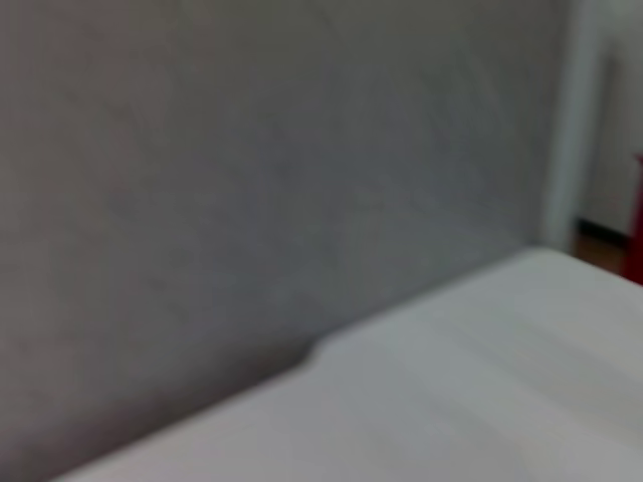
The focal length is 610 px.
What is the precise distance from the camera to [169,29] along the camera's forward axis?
419 mm

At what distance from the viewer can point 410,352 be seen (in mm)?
632

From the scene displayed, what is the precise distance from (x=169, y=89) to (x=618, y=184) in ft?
7.116

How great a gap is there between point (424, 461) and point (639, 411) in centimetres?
21.3

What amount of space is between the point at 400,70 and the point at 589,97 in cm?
32.3

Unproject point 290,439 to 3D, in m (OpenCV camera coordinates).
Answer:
(-0.020, 0.167, 0.523)

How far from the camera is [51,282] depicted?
0.442 metres

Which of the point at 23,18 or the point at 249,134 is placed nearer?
the point at 23,18

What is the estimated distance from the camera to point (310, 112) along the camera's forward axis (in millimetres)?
516

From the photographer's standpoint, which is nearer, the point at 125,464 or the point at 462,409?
the point at 125,464

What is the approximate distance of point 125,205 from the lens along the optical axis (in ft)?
1.474

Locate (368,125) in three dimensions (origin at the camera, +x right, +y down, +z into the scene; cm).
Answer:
(4.9, -10.9, 56.1)

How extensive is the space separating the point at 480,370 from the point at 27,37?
48.3cm

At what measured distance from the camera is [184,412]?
56.5cm

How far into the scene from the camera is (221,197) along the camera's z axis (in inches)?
19.48

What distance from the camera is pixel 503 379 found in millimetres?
598

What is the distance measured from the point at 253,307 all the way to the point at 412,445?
18.3cm

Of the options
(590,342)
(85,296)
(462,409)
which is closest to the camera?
(85,296)

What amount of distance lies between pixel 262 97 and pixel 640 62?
1971 mm

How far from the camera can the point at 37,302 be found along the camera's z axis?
44.2cm

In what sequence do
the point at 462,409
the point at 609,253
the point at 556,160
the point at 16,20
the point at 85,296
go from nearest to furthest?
1. the point at 16,20
2. the point at 85,296
3. the point at 462,409
4. the point at 556,160
5. the point at 609,253

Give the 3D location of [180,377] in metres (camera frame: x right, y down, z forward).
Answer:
(-0.119, 0.118, 0.545)

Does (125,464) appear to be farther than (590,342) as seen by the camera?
No
